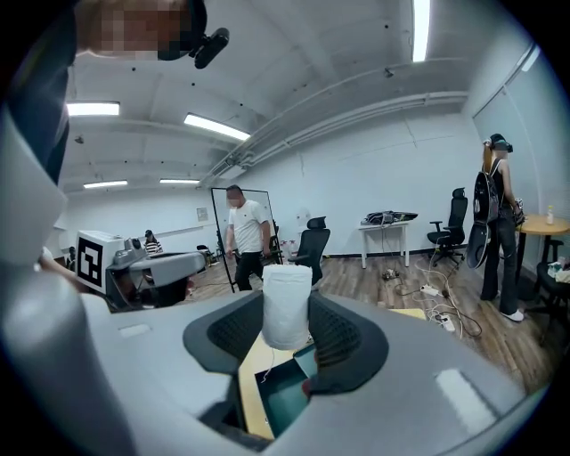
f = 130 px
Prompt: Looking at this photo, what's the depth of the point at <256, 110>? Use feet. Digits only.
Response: 7.3

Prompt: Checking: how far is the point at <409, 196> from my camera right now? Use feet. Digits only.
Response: 6.1

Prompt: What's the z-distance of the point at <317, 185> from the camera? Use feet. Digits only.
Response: 9.3

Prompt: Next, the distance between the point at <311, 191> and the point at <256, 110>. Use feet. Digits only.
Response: 6.9

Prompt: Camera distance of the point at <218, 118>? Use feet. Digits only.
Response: 7.3

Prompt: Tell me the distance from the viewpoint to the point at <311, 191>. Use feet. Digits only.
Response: 9.6

